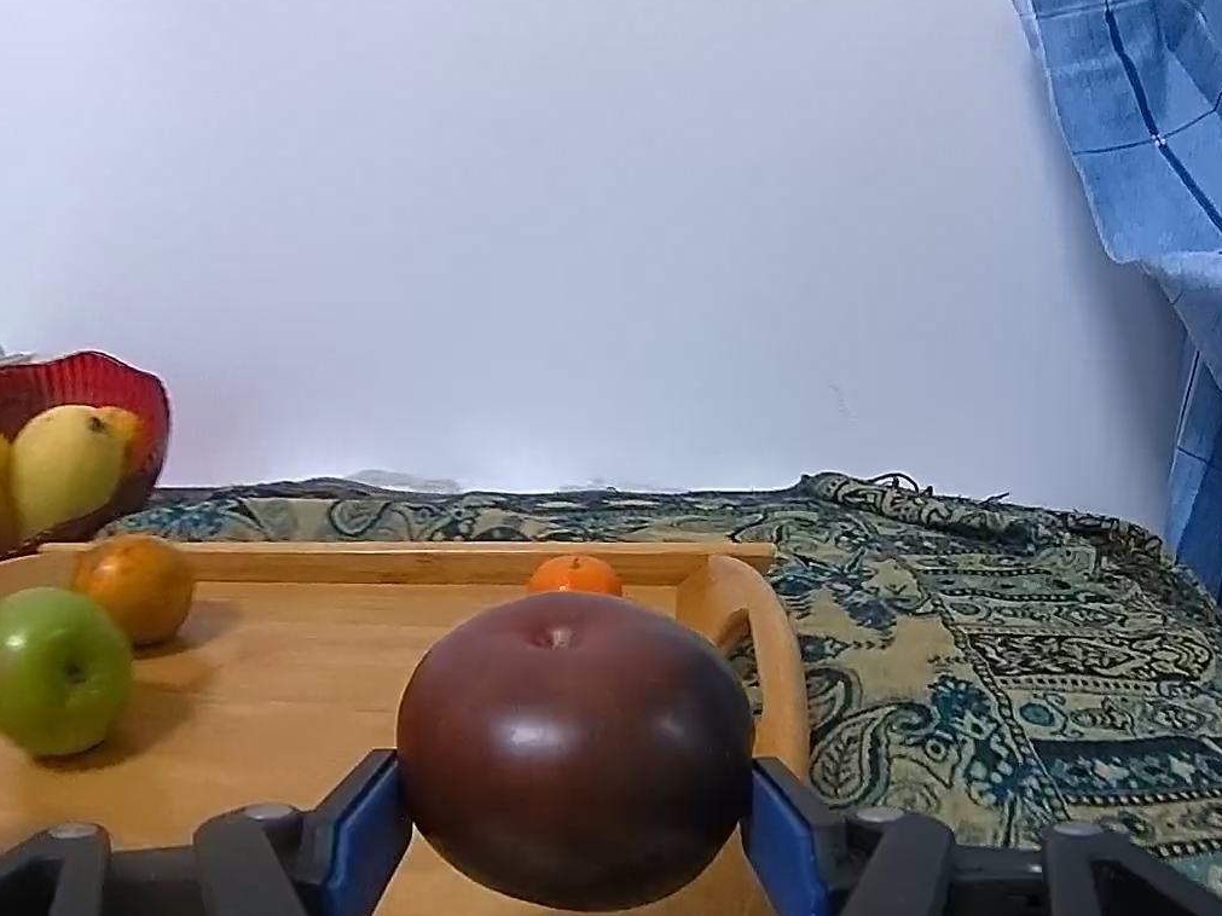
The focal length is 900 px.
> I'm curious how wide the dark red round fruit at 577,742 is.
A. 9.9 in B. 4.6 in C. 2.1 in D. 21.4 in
C
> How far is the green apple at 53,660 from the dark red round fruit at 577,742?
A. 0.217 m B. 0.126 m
A
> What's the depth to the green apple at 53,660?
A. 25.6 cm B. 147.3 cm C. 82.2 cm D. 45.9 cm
A
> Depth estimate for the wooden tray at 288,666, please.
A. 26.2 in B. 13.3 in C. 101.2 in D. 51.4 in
B
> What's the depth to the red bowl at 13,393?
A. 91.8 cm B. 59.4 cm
B
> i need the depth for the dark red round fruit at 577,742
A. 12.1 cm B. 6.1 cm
A
